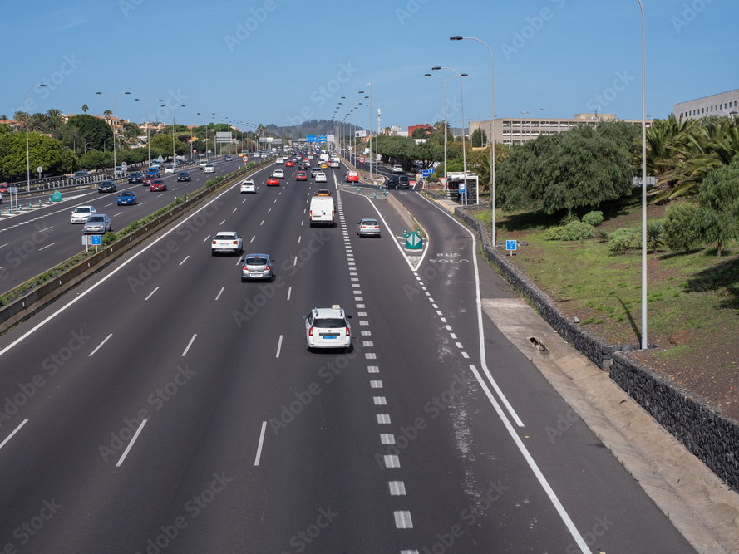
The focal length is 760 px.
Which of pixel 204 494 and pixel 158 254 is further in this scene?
pixel 158 254

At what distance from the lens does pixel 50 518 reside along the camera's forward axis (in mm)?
13652

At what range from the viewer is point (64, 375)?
22.6 m

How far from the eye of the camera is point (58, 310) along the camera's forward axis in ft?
103

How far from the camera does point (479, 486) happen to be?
51.2 ft

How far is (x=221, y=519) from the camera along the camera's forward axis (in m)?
13.8

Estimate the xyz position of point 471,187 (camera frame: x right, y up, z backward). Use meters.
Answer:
(9.85, 8.65, -73.35)

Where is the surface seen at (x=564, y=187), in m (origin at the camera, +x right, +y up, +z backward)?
(13.03, 6.01, -51.09)

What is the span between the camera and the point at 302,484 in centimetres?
1542

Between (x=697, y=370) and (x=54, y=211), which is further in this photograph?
(x=54, y=211)

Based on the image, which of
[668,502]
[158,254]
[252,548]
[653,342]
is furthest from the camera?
[158,254]

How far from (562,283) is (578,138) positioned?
20.4 m

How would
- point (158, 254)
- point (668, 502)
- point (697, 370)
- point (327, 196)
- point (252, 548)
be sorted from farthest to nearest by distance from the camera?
point (327, 196)
point (158, 254)
point (697, 370)
point (668, 502)
point (252, 548)

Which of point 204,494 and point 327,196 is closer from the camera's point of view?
point 204,494

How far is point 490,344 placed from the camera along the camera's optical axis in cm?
2811

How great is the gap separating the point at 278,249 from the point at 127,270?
10.6 meters

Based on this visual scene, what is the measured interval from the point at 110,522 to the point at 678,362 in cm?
1491

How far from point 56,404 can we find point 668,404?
15678 millimetres

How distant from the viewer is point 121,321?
2940 centimetres

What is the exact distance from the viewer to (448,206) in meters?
71.5

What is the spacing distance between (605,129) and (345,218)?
69.3 ft

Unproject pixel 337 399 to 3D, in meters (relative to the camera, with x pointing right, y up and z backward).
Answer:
(-0.87, -3.40, -20.96)

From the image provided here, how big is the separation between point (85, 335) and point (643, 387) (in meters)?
19.0
